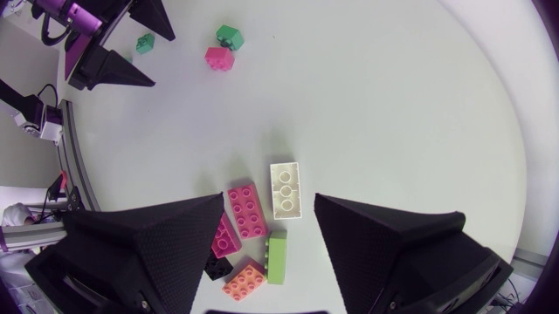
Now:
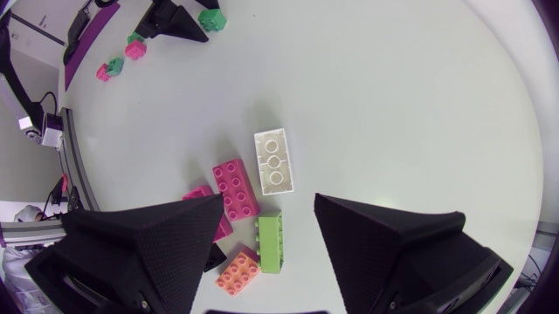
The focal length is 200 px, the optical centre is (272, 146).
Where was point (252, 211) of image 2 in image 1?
[263, 231]
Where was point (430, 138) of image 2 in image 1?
[421, 174]
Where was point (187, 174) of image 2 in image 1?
[199, 192]
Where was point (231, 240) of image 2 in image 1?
[239, 254]
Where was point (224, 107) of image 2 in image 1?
[240, 132]
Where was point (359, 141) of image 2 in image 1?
[360, 175]
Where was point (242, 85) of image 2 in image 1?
[258, 112]
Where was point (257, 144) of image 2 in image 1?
[272, 173]
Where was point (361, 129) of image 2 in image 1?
[362, 165]
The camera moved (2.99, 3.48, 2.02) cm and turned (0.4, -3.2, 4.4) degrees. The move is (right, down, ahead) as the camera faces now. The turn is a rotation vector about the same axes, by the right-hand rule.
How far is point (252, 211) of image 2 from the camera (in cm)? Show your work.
In image 1: (263, 231)
Lens distortion: small
With the camera's turn undone = (263, 231) rotated by (-0.4, 3.2, -4.4) degrees = (281, 233)
Parallax in x = 281 - 252 = 29 px
Pixels from centre = 281 - 272 = 9 px
Depth = (focal length × move right - pixels from centre × move ahead) / parallax = (200 × 2.99 - 9 × 2.02) / 29 = (598 - 18.18) / 29 = 579.82 / 29 = 20.0 cm
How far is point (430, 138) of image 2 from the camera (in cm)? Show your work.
In image 1: (421, 174)
Lens distortion: too large to triangulate
Depth by eye ≈ 18.7 cm
